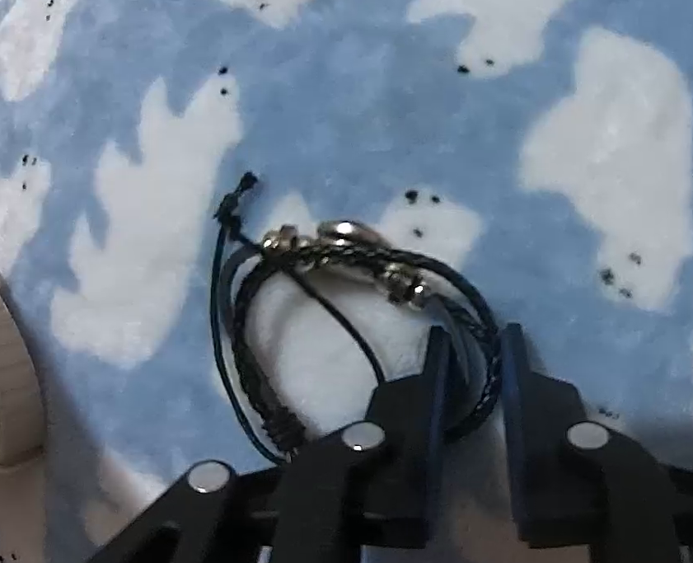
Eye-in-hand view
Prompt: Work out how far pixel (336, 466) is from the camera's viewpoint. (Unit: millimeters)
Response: Roughly 79 mm.

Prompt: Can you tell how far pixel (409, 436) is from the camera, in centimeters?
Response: Roughly 8.8 cm.

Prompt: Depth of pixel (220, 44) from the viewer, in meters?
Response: Roughly 0.146 m.

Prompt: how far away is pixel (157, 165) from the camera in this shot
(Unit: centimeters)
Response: Roughly 14.6 cm.

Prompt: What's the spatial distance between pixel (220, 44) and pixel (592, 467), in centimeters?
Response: Roughly 15.1 cm.

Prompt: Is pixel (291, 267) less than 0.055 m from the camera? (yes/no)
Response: No.

